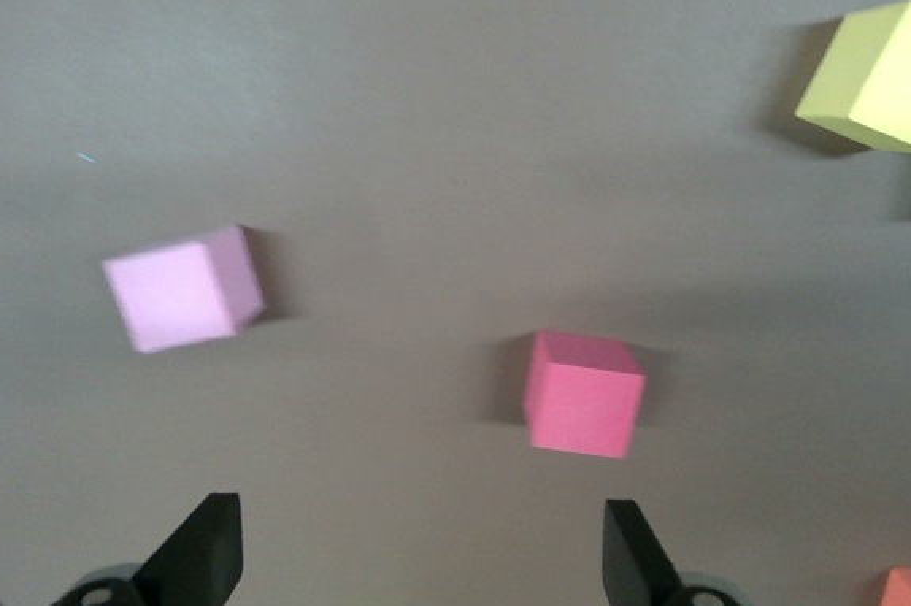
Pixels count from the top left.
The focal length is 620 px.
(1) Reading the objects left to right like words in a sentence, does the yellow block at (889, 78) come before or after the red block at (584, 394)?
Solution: after
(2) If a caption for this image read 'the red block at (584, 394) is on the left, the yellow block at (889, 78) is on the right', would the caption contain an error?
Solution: no
